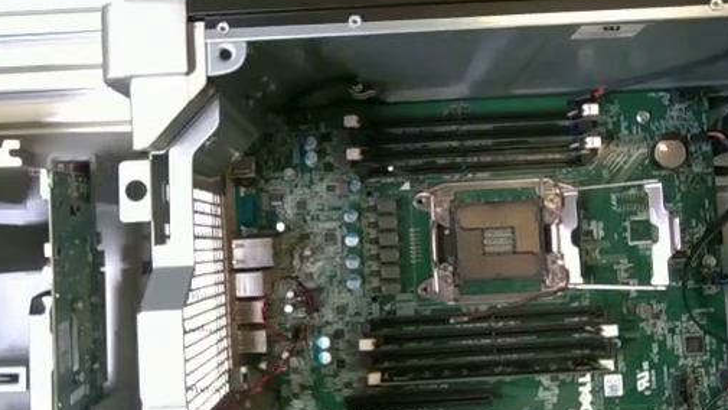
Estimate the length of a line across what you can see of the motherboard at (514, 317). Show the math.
True size ≈ 27.7 cm
Endpoints: (239, 324), (683, 313)
Size in pixels = √((683 - 239)² + (324 - 313)²) = 444 px
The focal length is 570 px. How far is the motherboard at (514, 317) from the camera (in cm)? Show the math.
Distance = focal length · true size / size in pixels = 570 · 27.7 / 444 = 35.6 cm
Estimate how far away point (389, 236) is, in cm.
35.3
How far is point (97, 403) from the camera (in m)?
0.338
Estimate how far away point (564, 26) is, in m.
0.221
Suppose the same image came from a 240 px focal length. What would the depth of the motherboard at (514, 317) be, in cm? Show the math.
Distance = focal length · true size / size in pixels = 240 · 27.7 / 444 = 15.0 cm
